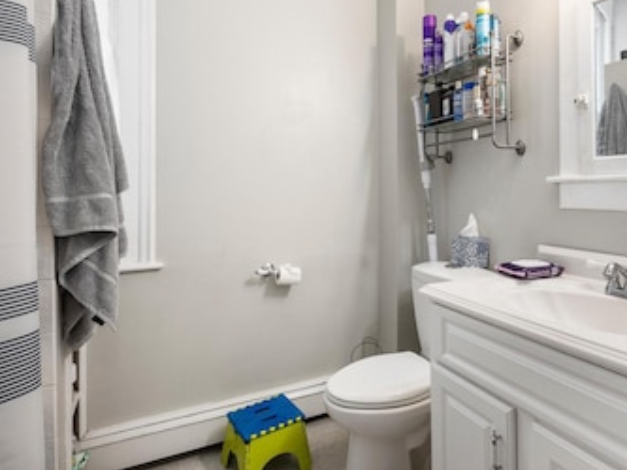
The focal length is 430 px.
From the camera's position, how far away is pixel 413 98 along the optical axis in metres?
1.89

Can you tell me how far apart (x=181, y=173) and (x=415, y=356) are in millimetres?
1207

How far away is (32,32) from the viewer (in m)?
0.93

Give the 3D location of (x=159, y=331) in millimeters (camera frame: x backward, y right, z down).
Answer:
(-1883, -606, 376)

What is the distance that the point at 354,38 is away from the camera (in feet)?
6.63

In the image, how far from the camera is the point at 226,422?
1977 mm

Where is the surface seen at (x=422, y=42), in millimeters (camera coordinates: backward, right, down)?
(-1862, 521, -911)

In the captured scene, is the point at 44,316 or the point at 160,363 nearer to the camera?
the point at 44,316

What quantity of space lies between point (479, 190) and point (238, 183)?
1.05 m

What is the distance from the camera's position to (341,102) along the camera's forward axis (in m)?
2.03

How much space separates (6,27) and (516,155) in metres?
1.53

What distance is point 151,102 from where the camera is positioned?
174 centimetres

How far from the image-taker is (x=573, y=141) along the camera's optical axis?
129cm

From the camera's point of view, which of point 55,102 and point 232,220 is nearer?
point 55,102

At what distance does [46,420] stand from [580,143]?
1.67 meters

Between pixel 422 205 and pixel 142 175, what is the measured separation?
1.24 metres

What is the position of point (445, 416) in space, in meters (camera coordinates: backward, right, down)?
(-1.20, 0.38, 0.49)

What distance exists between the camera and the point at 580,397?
80 cm

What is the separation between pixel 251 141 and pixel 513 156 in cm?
111

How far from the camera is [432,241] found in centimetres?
190

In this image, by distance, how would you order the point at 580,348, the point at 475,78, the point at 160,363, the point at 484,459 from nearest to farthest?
the point at 580,348 < the point at 484,459 < the point at 475,78 < the point at 160,363

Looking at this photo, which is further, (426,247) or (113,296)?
(426,247)

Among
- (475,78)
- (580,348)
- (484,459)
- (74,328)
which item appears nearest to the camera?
(580,348)
